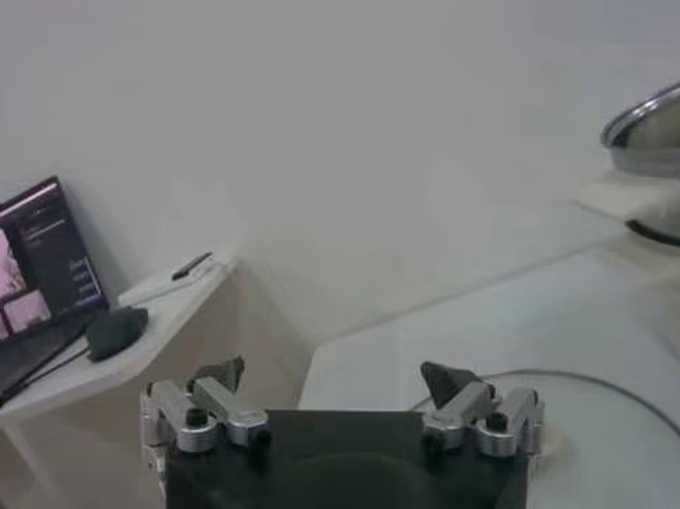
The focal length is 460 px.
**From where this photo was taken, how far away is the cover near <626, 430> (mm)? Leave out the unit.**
399

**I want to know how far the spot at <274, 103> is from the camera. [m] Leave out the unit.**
0.69

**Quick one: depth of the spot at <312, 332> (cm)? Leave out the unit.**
80

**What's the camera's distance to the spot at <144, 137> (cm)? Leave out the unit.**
73

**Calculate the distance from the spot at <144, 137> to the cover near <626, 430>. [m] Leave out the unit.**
0.74

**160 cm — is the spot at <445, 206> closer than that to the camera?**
yes

